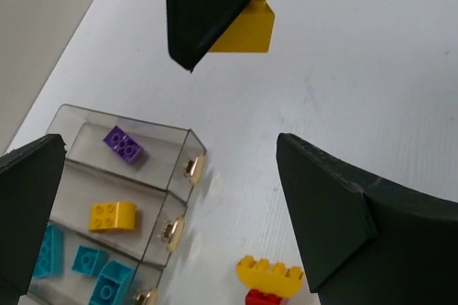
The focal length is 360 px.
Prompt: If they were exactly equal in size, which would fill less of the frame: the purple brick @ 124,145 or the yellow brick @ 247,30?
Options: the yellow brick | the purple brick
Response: the purple brick

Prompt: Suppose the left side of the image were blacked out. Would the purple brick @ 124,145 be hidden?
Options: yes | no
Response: yes

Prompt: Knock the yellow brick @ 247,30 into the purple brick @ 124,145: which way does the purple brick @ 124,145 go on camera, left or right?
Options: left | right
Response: left

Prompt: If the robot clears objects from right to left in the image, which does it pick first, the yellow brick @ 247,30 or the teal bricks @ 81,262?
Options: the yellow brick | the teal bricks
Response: the yellow brick

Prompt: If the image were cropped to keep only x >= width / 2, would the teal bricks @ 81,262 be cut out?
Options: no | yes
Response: yes

